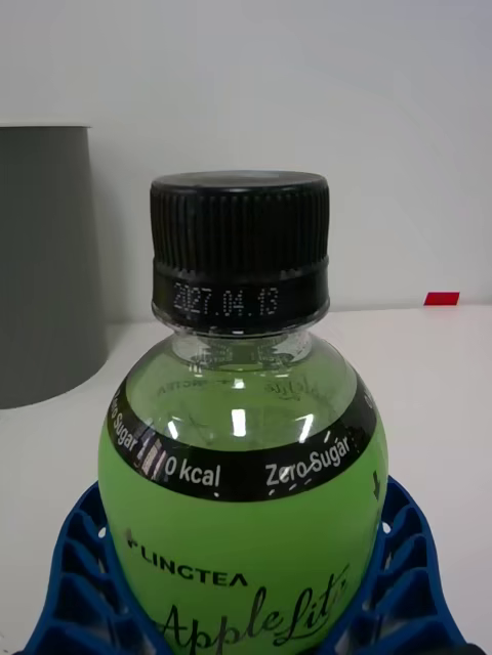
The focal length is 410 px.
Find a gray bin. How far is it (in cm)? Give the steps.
Position in the image: (51, 319)
Endpoints: (53, 126), (53, 395)
Apparent size = 395 − 126 = 269 px
Real size ≈ 22.3 cm
Distance = focal length × real size / apparent size = 410 × 22.3 / 269 = 34.0 cm
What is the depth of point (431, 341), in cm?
43.8
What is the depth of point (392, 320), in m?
0.49
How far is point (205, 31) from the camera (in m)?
0.38
